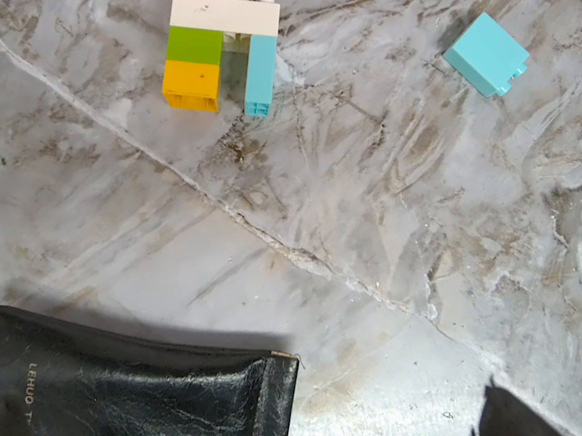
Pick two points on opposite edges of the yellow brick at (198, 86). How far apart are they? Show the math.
True size ≈ 3.1 cm
Edge pixels: (164, 83), (218, 88)
Size in pixels = √((218 − 164)² + (88 − 83)²) = 54 px
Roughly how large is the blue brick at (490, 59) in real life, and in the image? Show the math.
True size ≈ 4.1 cm
Edge pixels: (463, 34), (511, 79)
Size in pixels = √((511 − 463)² + (79 − 34)²) = 66 px
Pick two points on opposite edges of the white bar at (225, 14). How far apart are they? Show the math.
True size ≈ 6.4 cm
Edge pixels: (171, 9), (278, 20)
Size in pixels = √((278 − 171)² + (20 − 9)²) = 108 px
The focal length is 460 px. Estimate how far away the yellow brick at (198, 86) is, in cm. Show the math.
Distance from the camera = focal length × true size / size in pixels = 460 × 3.1 / 54 = 26.4 cm
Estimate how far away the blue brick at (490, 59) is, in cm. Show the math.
Distance from the camera = focal length × true size / size in pixels = 460 × 4.1 / 66 = 28.6 cm
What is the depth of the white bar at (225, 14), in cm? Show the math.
Distance from the camera = focal length × true size / size in pixels = 460 × 6.4 / 108 = 27.3 cm
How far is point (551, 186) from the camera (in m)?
0.295
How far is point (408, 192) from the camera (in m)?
0.292
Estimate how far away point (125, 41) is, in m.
0.302
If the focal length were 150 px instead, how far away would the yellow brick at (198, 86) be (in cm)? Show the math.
Distance from the camera = focal length × true size / size in pixels = 150 × 3.1 / 54 = 8.6 cm
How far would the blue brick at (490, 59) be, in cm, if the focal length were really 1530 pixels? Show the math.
Distance from the camera = focal length × true size / size in pixels = 1530 × 4.1 / 66 = 95.0 cm
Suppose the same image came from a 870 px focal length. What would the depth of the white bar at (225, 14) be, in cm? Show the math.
Distance from the camera = focal length × true size / size in pixels = 870 × 6.4 / 108 = 51.6 cm
